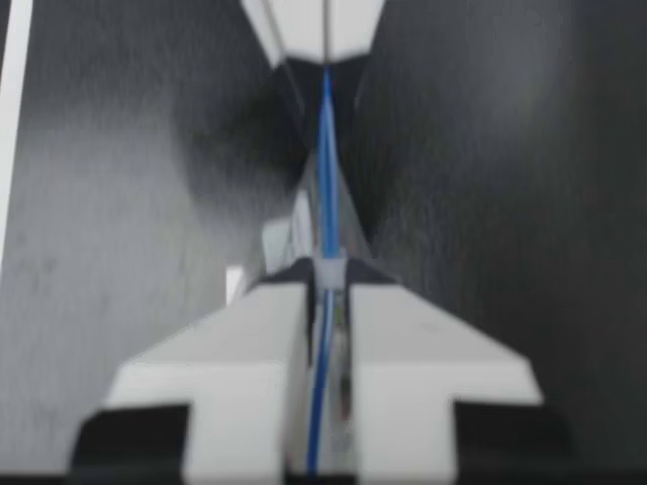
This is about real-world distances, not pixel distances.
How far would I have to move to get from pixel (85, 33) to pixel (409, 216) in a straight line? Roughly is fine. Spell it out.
Eighteen centimetres.
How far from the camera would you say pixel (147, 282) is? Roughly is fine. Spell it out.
Twenty-nine centimetres.
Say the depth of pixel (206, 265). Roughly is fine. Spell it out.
Twenty-nine centimetres.
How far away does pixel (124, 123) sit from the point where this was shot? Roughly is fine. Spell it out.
Thirty centimetres.
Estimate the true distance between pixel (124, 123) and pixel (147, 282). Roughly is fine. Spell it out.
Eight centimetres.
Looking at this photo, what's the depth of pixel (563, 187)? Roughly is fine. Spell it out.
Thirty-one centimetres.
